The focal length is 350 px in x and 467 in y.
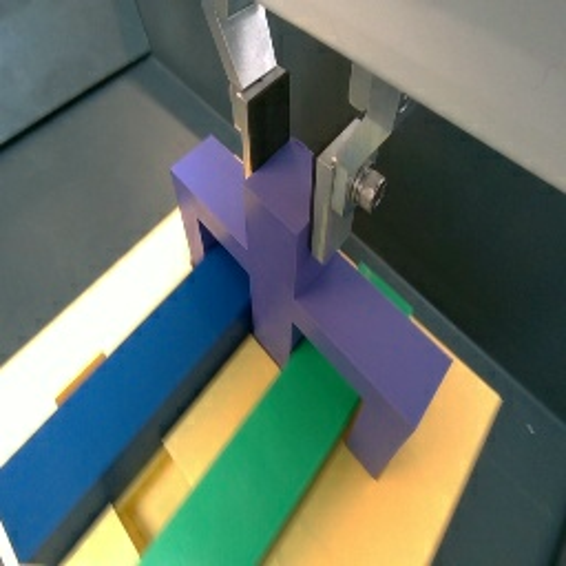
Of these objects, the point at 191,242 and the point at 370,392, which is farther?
the point at 191,242

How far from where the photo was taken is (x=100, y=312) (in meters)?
0.225

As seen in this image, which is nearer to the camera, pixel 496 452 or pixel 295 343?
pixel 295 343

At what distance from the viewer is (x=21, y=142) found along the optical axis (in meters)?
0.372

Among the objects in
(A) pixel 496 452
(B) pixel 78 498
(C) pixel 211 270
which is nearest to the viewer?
(B) pixel 78 498

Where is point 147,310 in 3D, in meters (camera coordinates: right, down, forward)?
(-0.085, 0.014, 0.226)

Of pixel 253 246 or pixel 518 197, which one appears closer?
pixel 253 246

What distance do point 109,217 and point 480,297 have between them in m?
0.329

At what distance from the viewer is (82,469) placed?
16.0cm

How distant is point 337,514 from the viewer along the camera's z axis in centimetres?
17.7

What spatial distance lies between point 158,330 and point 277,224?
0.093 m

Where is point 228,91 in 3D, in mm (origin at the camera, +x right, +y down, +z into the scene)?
(-50, -151, 362)

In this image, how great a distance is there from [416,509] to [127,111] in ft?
1.329

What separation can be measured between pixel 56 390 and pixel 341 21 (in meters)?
0.213

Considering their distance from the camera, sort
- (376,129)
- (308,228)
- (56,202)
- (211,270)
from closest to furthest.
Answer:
(376,129) → (308,228) → (211,270) → (56,202)

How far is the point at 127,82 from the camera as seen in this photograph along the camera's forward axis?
418 millimetres

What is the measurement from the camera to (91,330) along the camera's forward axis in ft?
0.719

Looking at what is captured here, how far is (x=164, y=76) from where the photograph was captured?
16.76 inches

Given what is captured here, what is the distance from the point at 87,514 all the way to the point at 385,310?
0.522ft

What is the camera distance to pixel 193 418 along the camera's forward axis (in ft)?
0.641

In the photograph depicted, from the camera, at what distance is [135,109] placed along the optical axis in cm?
39.7

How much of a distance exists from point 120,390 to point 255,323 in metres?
0.077

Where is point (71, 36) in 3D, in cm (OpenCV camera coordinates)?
(-23.6, -21.3, 39.4)
